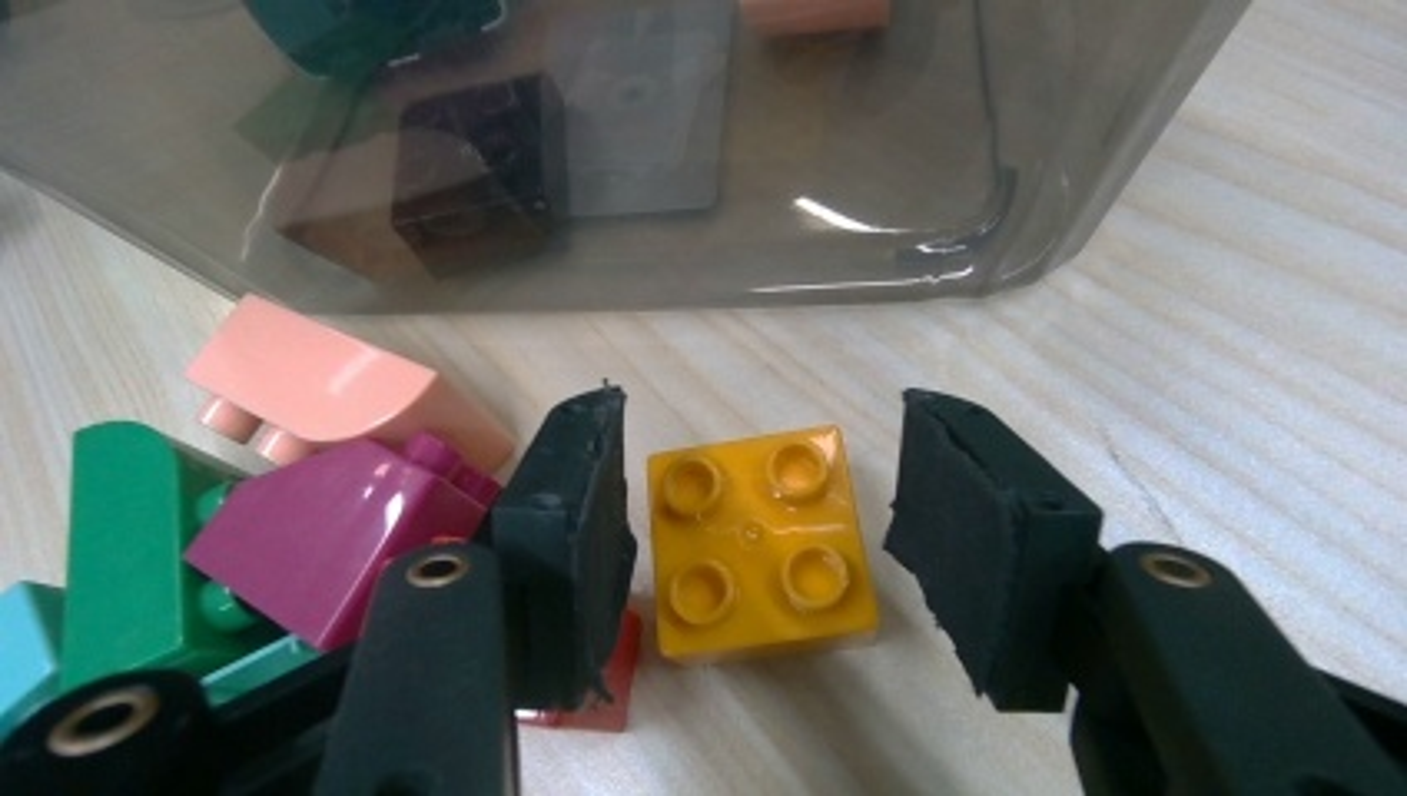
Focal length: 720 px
Prompt: width of the yellow brick (centimeters)?
Response: around 2.6 cm

Prompt: How far is the wooden table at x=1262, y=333 to the yellow brick at x=761, y=542 (centimeters)?
Response: around 10.3 cm

Prompt: How far is the wooden table from where the picture was taken (centimeters)?
Response: around 12.7 cm

Prompt: Say the depth of the yellow brick. Answer in centimeters.
Response: around 9.3 cm

